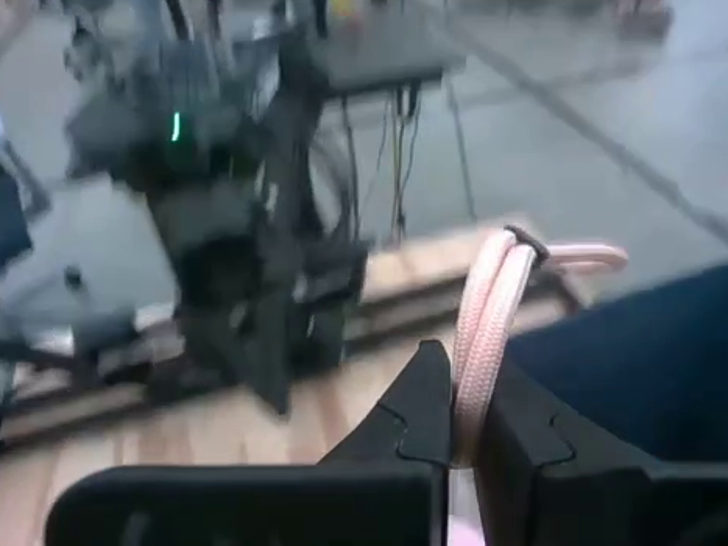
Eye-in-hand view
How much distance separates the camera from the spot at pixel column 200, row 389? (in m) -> Roughly 0.6 m.
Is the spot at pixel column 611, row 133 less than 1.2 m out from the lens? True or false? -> False.
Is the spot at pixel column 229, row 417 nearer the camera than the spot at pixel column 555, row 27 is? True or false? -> True.
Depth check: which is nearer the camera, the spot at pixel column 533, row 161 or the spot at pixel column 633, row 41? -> Looks like the spot at pixel column 533, row 161.
